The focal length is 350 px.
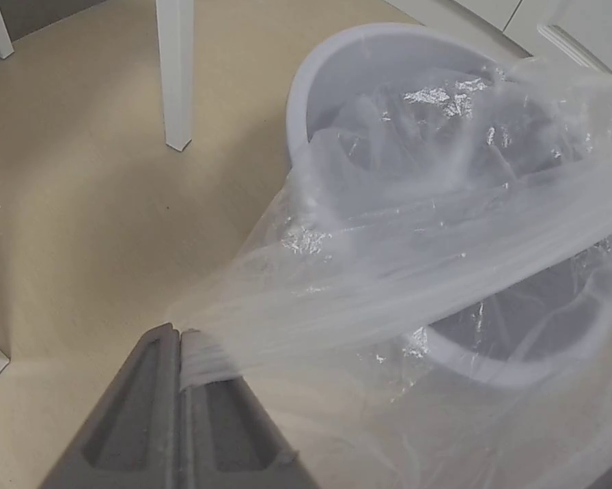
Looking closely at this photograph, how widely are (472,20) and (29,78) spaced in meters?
0.830

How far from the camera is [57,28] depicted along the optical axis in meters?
0.433

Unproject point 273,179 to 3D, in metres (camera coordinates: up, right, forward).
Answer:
(0.079, -0.038, 0.435)

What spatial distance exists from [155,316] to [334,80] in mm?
270

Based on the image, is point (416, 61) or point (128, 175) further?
point (128, 175)

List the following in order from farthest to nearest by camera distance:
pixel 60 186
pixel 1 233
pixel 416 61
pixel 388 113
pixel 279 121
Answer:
pixel 279 121 > pixel 60 186 > pixel 1 233 > pixel 416 61 > pixel 388 113

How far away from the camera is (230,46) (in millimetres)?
517

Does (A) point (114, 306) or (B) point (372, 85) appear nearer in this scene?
(B) point (372, 85)

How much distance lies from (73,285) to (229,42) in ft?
1.496

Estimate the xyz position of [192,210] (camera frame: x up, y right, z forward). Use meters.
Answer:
(0.037, -0.126, 0.388)

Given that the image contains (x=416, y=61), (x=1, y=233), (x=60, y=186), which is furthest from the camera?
(x=60, y=186)

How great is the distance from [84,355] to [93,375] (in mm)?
22

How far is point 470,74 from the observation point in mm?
248

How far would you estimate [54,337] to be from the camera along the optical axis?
11.50 inches

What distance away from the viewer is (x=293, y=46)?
0.555 m

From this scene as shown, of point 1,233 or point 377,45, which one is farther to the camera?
point 1,233

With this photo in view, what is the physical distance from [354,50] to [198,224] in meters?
0.250

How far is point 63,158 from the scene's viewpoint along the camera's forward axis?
1.170 feet

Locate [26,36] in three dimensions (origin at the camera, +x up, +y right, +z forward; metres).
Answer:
(0.351, -0.467, 0.406)

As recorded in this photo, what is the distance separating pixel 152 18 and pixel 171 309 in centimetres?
51.0

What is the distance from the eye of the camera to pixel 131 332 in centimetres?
32.1

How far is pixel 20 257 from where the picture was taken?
0.303 m

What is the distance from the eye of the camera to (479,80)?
22.9cm
